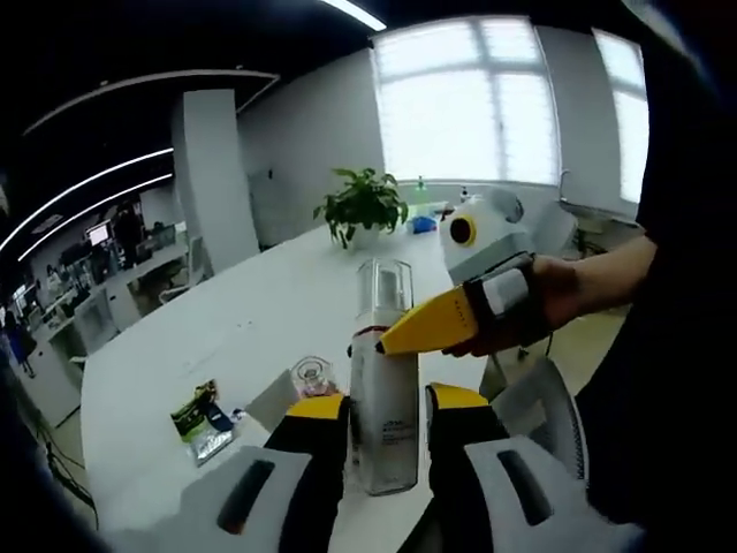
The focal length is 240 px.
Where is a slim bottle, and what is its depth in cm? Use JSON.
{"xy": [385, 380], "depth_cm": 10.0}
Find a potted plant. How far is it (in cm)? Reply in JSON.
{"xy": [366, 207], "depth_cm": 92.9}
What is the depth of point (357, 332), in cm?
11.7
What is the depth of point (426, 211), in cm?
128.3
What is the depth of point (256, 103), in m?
2.725
